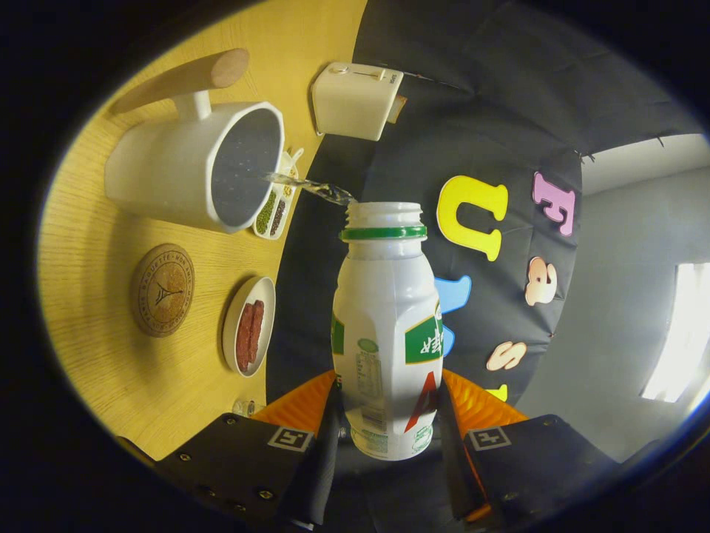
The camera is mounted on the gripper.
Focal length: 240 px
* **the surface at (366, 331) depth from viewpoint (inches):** 3.6
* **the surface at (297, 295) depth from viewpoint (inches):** 32.0
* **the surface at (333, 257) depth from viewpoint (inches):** 32.3
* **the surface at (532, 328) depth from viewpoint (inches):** 34.8
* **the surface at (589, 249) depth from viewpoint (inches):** 37.6
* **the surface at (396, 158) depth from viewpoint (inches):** 32.6
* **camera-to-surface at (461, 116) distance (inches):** 32.8
